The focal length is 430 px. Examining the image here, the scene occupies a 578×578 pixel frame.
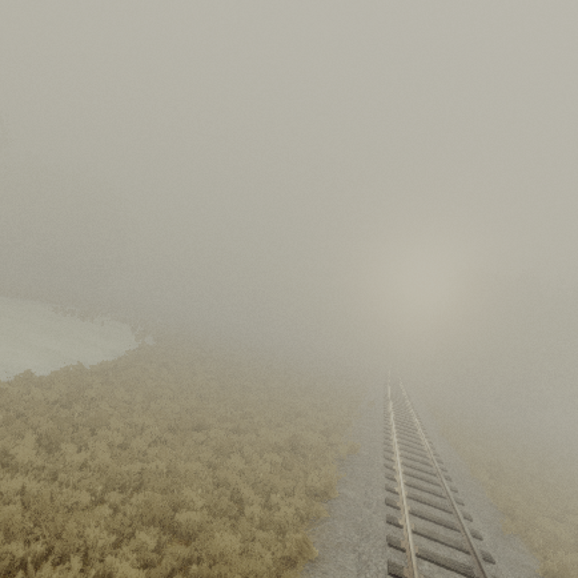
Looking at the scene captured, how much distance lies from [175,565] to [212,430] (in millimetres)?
6858

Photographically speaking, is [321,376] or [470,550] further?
[321,376]

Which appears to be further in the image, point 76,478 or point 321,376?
point 321,376

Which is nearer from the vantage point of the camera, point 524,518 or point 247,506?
point 247,506

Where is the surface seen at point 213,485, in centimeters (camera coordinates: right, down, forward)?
(-200, 516, 1136)

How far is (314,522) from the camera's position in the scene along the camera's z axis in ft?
34.6

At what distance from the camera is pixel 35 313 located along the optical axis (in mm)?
34843

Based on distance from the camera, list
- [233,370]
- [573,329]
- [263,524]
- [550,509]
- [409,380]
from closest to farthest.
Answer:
[263,524] < [550,509] < [233,370] < [573,329] < [409,380]

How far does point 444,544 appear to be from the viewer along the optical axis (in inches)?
412

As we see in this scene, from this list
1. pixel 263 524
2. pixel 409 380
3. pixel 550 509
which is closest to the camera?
pixel 263 524

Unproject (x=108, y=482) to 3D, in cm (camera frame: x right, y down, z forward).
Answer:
(-409, 438, 971)

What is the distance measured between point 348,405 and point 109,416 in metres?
18.6

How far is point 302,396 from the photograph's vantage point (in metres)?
28.0

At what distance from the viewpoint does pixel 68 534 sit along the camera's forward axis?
7.17 m

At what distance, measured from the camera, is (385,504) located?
39.4 feet
